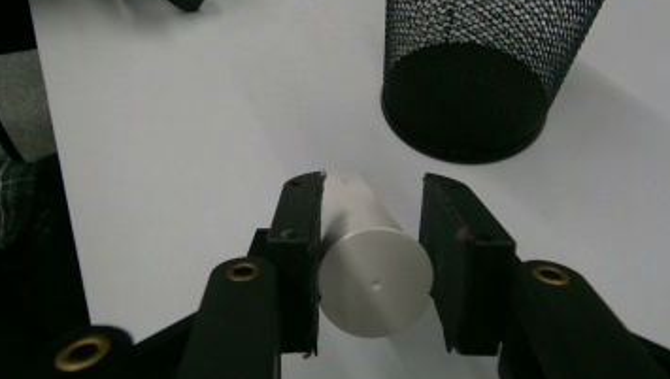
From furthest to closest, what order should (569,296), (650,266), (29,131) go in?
(29,131)
(650,266)
(569,296)

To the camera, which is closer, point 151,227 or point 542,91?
point 542,91

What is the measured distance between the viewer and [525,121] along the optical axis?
0.178 m

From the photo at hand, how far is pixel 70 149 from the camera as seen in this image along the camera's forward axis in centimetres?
21.4

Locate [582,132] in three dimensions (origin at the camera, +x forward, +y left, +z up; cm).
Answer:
(19.8, -12.0, 2.8)

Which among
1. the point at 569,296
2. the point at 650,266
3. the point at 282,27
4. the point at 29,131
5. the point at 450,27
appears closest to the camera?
the point at 569,296

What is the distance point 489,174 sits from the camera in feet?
0.619

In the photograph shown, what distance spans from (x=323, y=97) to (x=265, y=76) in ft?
0.129

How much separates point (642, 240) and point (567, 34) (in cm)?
9.1

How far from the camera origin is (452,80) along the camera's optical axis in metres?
0.156

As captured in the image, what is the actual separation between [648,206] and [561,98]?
6.7 centimetres

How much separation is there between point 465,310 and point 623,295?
11.8 cm

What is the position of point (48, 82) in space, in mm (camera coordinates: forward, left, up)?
(246, 176, 66)

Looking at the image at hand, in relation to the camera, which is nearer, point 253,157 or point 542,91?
point 542,91

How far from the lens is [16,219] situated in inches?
9.73

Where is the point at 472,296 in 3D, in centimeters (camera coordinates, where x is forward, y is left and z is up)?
(7.4, -2.5, -1.9)

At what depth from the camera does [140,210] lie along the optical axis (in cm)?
19.1

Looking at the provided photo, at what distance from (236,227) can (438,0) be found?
12.1 cm

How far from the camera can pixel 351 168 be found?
195mm

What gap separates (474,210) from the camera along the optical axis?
0.082 m

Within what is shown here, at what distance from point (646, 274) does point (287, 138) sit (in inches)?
6.43

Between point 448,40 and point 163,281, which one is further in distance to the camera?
point 163,281

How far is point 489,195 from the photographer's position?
18.2cm
